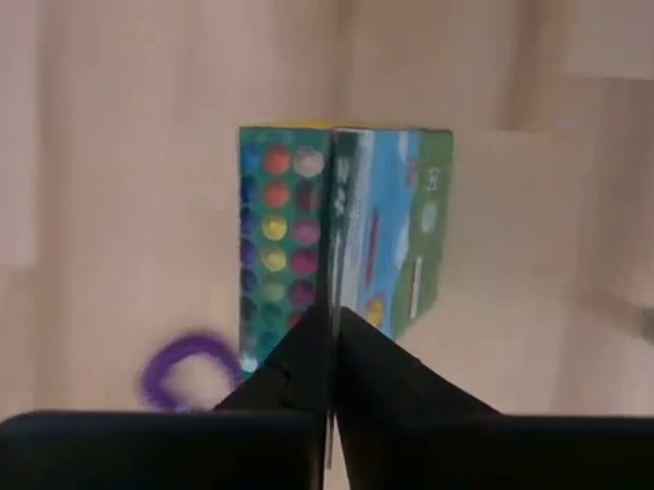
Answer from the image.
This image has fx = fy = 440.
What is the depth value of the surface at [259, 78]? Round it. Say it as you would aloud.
Nineteen centimetres.
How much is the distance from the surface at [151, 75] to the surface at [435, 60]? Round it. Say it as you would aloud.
Twelve centimetres.
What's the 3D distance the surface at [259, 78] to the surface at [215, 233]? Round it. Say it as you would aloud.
Seven centimetres.
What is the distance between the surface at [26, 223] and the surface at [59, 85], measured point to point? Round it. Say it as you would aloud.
Seven centimetres.
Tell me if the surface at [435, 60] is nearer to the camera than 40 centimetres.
Yes.
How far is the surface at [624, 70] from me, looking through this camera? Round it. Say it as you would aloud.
Twenty centimetres.
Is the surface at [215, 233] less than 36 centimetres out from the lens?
Yes.
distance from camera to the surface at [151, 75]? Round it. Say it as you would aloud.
Nineteen centimetres.
